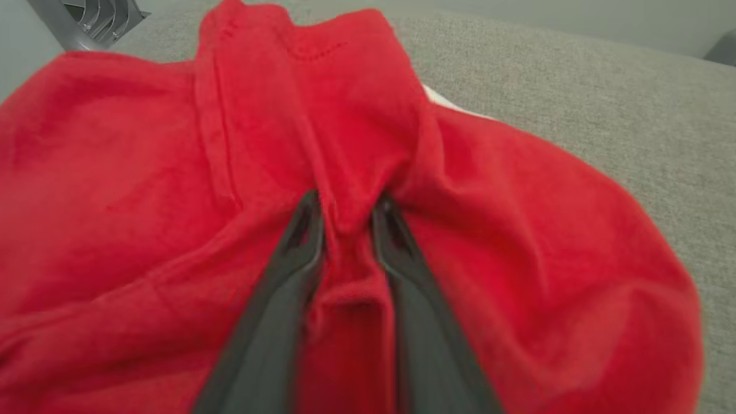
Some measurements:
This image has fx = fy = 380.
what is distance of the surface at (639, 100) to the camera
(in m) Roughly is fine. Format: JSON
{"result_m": 0.17}
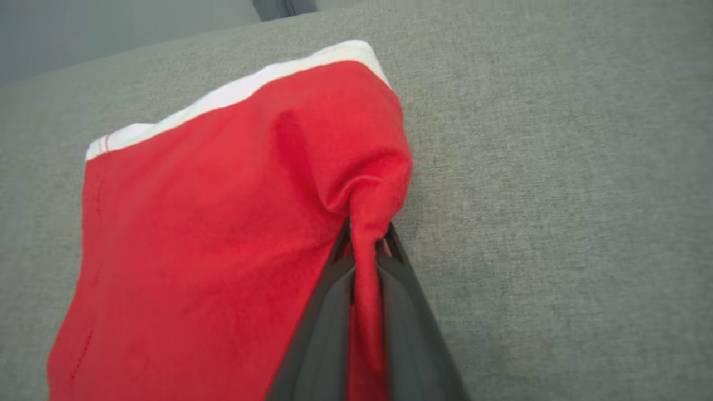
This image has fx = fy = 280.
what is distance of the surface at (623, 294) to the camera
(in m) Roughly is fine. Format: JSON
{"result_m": 0.11}
